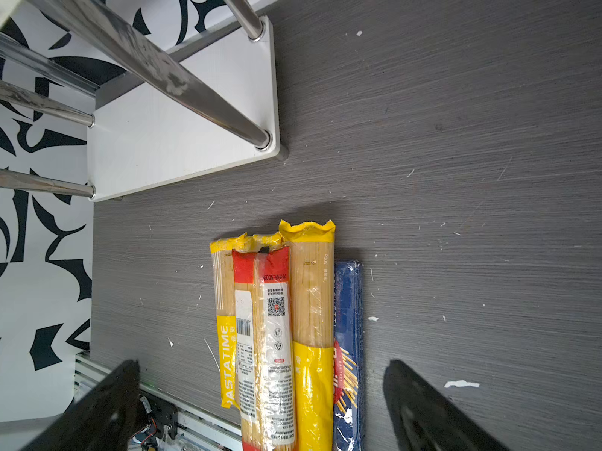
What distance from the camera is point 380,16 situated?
385 mm

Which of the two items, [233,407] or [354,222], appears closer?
[354,222]

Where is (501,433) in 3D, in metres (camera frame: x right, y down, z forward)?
(0.222, 0.218, 0.314)

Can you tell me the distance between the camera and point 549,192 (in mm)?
311

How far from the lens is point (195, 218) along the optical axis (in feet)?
1.651

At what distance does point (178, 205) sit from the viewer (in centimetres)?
52.4

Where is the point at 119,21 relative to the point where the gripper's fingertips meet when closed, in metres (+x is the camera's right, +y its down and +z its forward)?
(-0.115, -0.184, 0.067)

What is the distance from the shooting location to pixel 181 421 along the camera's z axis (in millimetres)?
486

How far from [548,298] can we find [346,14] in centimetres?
43.5

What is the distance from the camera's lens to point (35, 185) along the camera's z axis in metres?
0.415

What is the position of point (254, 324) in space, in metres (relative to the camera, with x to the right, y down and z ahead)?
(-0.066, 0.126, 0.340)

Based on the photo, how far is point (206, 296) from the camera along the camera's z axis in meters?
0.481

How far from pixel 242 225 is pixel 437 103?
1.105 feet

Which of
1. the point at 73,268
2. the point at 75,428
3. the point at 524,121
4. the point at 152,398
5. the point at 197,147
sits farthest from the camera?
the point at 73,268

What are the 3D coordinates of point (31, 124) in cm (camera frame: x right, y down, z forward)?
(-66.6, -23.5, 54.3)

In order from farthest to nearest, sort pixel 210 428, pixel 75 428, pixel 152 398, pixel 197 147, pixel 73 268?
pixel 73 268 > pixel 152 398 > pixel 210 428 > pixel 197 147 > pixel 75 428

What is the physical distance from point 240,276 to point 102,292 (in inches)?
20.72

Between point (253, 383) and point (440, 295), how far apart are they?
266mm

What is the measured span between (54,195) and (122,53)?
2.226 feet

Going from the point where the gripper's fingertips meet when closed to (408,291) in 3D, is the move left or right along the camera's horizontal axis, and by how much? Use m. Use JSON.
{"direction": "right", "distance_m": 0.151}

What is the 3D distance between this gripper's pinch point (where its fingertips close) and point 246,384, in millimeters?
299

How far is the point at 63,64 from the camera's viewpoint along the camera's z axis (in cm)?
57.4

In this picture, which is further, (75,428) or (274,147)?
(274,147)

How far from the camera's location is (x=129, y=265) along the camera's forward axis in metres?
0.580

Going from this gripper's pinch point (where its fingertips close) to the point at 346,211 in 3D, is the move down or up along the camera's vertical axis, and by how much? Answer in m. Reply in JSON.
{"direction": "up", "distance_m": 0.071}

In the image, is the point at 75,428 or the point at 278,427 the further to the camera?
the point at 278,427

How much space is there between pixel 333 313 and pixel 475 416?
0.188m
